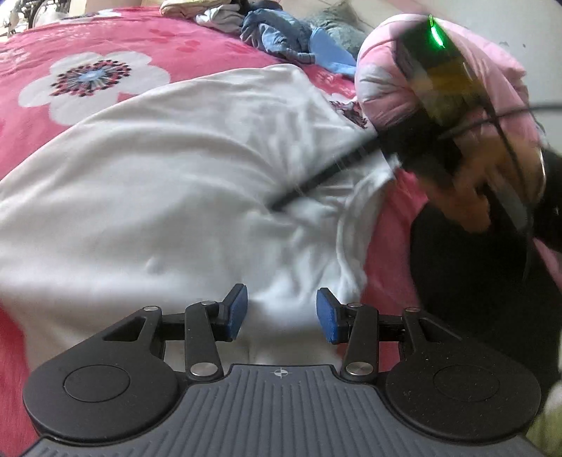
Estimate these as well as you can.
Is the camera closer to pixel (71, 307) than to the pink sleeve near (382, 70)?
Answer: yes
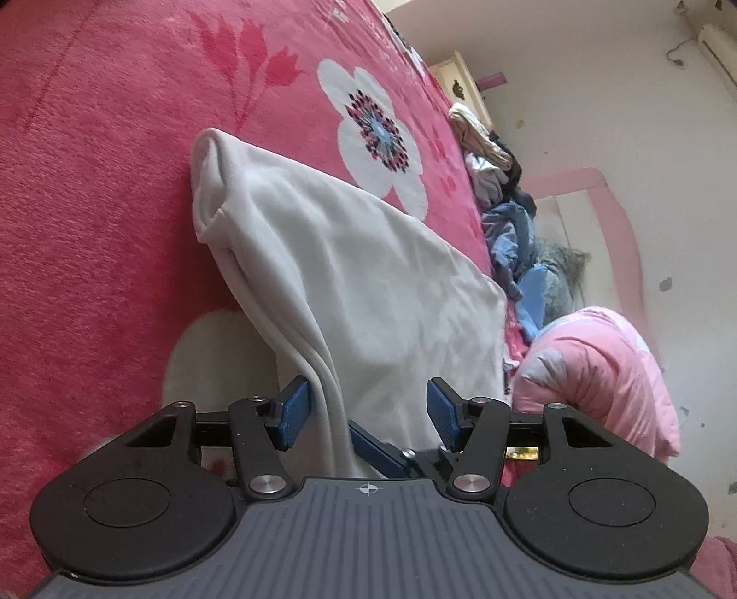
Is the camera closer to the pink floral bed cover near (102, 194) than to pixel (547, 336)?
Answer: yes
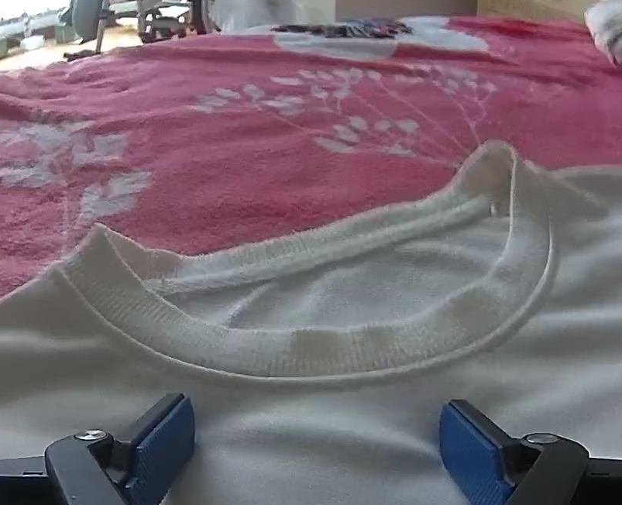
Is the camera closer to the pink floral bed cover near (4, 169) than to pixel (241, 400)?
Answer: no
